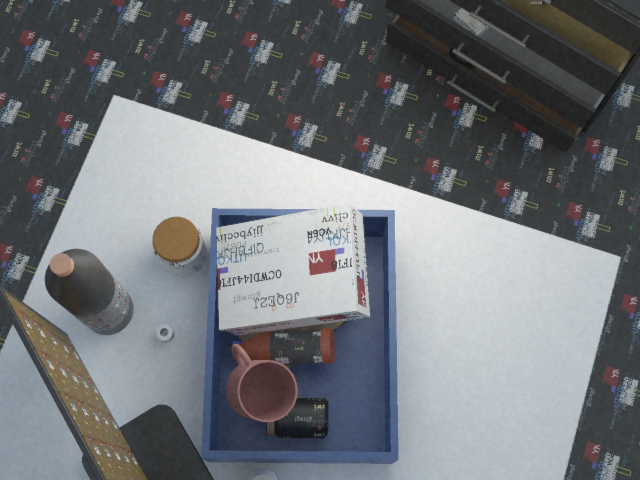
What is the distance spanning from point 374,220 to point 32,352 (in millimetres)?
617

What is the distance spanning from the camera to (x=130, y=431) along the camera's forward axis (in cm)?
153.1

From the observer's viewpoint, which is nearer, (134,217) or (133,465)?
(133,465)

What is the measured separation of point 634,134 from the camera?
8.761 feet

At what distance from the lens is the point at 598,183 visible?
8.621ft

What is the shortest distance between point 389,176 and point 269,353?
4.016 feet

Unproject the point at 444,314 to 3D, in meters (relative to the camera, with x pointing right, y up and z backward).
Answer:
(0.214, -0.128, -1.599)

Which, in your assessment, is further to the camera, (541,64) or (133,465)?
(541,64)

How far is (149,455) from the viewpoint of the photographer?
59.87 inches

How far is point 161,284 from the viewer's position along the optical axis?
5.288 ft

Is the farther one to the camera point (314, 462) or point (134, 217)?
point (134, 217)

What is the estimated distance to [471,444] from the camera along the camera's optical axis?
1.54 m

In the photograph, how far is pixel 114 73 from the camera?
2.72 m

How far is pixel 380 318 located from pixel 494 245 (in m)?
0.24

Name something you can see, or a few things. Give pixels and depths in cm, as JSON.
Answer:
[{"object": "bottle", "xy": [88, 291], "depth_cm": 135.5}]

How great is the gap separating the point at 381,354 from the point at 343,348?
0.214ft

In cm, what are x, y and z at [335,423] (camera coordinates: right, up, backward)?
(2.6, -30.5, -154.3)

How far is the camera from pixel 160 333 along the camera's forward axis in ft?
5.16
